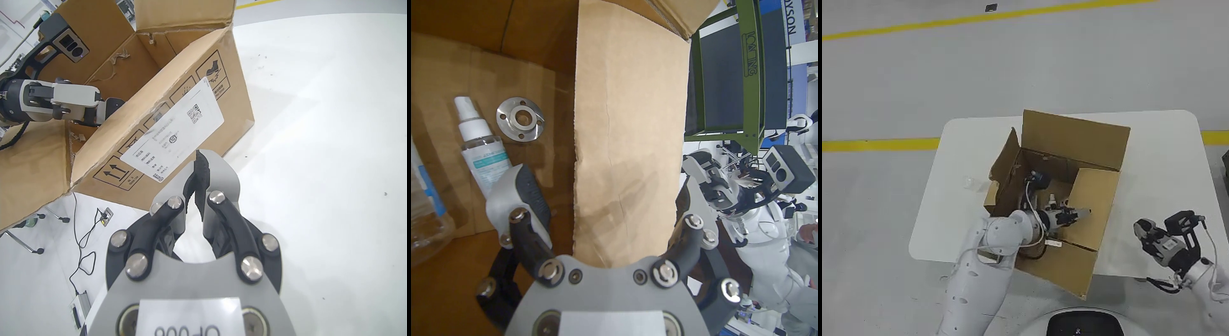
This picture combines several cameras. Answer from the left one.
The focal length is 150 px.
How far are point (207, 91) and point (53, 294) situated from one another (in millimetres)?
1943

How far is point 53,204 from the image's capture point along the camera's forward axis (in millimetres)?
1735

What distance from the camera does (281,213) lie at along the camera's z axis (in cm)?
19.7

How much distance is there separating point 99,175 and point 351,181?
0.963ft

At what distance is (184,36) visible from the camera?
229mm

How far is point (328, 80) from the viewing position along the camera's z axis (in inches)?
9.30

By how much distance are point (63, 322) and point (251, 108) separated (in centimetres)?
184.1

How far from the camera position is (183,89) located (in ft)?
0.506

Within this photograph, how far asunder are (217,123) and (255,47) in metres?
0.291

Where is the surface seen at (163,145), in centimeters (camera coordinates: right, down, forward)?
(-4.0, -2.1, 17.9)

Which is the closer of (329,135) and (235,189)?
(235,189)

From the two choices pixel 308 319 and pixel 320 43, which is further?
pixel 320 43

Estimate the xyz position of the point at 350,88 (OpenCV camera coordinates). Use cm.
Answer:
(24.2, -12.0, 21.4)

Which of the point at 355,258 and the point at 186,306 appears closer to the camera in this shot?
the point at 186,306

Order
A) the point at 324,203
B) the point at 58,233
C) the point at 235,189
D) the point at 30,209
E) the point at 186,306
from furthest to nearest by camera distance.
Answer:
the point at 58,233, the point at 324,203, the point at 30,209, the point at 235,189, the point at 186,306

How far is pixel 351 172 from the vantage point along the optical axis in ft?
0.579

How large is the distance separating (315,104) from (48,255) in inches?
87.18

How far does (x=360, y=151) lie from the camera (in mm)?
179

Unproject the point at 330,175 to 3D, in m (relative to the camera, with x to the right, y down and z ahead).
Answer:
(0.174, 0.014, 0.187)

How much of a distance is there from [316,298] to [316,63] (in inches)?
14.26

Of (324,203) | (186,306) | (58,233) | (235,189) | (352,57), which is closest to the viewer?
(186,306)

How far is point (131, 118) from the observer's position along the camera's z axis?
159 millimetres

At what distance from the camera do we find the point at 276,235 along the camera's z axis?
0.190m
